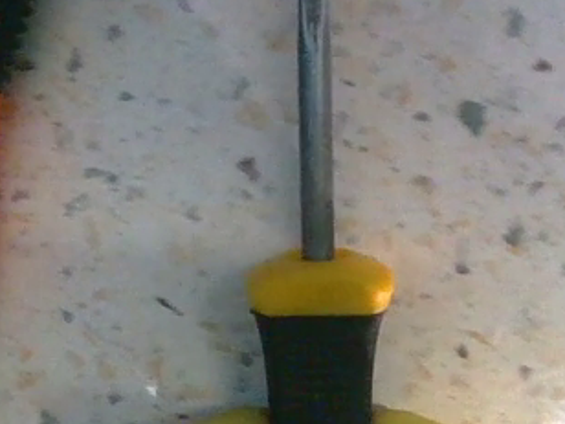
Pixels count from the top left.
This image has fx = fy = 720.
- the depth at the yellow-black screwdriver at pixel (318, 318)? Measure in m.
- roughly 0.081 m
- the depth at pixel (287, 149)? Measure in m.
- roughly 0.087 m
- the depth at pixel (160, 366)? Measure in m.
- roughly 0.095 m
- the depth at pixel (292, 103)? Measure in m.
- roughly 0.086 m
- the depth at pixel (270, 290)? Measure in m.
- roughly 0.081 m
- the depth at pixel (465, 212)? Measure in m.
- roughly 0.087 m
